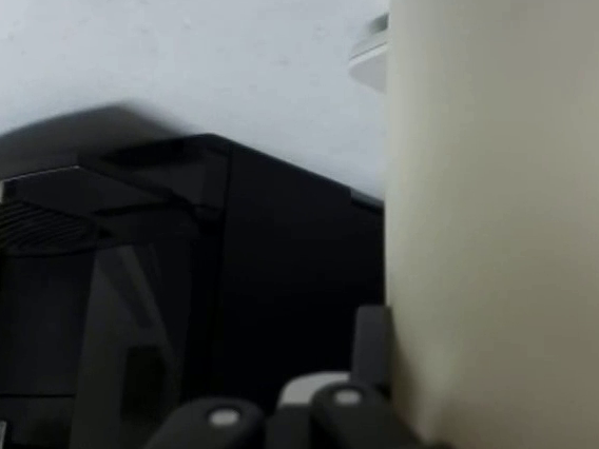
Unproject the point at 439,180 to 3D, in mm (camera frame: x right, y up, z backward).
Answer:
(27, 8, -149)

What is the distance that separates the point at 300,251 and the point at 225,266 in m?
0.057

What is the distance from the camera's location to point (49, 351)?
1.581ft

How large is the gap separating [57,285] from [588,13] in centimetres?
41.3

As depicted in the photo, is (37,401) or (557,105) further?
(37,401)

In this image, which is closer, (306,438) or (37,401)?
(306,438)

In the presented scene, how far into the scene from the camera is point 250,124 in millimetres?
413

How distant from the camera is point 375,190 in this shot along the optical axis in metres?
0.495

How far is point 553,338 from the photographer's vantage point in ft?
0.409

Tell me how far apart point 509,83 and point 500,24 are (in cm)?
1.6

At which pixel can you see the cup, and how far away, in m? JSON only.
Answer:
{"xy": [523, 190], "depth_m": 0.138}

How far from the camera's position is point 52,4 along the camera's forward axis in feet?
1.054

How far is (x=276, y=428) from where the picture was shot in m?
0.123

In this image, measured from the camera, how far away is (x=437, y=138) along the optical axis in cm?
15.4

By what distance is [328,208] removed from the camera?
18.82 inches

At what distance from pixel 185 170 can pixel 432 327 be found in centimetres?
30.8

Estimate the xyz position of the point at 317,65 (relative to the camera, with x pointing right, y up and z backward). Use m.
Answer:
(0.009, 0.069, -0.344)

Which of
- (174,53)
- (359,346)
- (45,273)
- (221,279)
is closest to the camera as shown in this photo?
(359,346)
